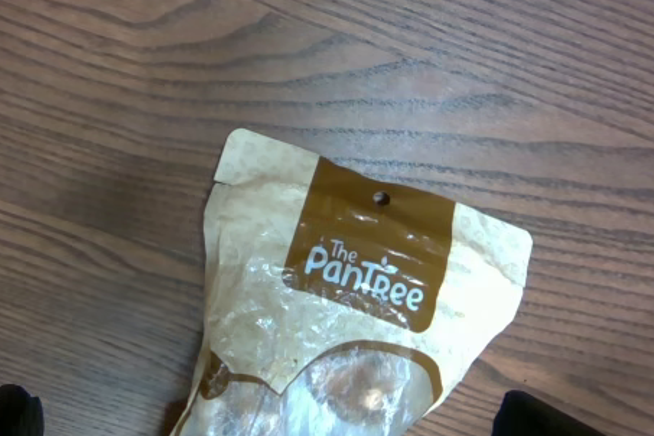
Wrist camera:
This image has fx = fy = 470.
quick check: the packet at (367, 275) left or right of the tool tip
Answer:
right
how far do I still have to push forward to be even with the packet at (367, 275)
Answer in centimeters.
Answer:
10.9 centimeters
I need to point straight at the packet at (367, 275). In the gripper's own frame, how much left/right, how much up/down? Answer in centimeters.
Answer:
right by 4.8 centimeters, down by 2.9 centimeters
